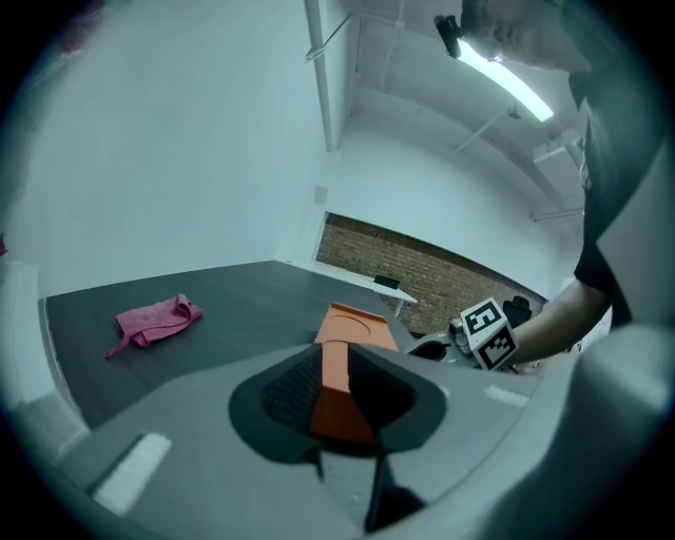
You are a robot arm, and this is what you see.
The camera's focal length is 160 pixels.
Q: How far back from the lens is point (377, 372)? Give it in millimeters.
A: 75
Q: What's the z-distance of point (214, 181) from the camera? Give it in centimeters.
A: 43.0
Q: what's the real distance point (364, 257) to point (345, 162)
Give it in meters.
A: 1.219
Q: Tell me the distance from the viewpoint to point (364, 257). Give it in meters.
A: 2.014
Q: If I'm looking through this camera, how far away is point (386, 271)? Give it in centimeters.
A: 202.2
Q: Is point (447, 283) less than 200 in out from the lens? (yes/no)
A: yes
